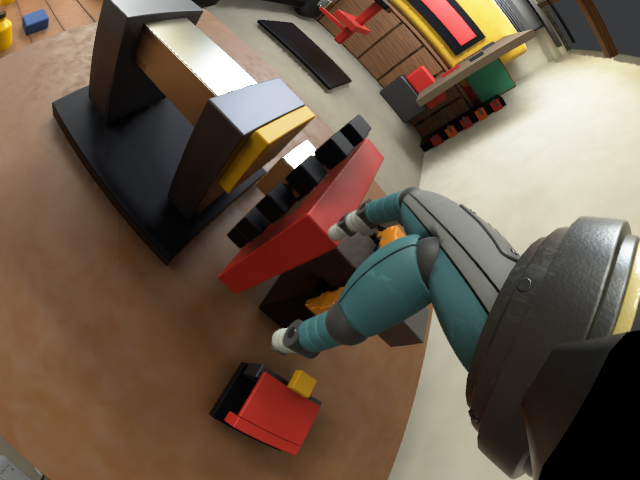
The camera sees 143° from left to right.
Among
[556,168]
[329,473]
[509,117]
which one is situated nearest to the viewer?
[329,473]

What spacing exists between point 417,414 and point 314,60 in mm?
3467

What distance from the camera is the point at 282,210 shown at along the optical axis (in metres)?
0.193

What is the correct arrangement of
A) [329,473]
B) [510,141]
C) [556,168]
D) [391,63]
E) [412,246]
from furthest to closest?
[391,63] → [510,141] → [556,168] → [329,473] → [412,246]

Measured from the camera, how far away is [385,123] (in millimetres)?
3436

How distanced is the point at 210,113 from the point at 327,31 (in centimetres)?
536.2

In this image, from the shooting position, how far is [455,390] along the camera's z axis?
1029mm

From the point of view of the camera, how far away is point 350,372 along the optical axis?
44.5 cm

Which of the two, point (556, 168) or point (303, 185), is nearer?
point (303, 185)

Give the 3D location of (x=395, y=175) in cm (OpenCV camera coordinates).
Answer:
(89.7, -76.6, 290.0)

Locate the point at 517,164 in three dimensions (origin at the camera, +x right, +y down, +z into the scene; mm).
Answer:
(1936, -740, 1923)

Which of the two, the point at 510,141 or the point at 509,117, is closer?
the point at 510,141

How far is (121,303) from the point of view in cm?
24.7

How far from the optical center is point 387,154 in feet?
9.804

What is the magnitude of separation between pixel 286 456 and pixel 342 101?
10.435 ft

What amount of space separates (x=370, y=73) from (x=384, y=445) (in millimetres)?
5321

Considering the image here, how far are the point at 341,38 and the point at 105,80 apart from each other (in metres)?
3.187

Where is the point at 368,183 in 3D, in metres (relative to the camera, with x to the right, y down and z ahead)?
(0.050, -0.059, 0.259)

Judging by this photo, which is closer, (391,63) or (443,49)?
(443,49)

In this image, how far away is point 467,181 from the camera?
8.048ft

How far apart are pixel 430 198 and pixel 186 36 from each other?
0.316 metres

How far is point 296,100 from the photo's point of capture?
10.54 inches

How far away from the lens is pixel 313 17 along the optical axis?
3428 mm
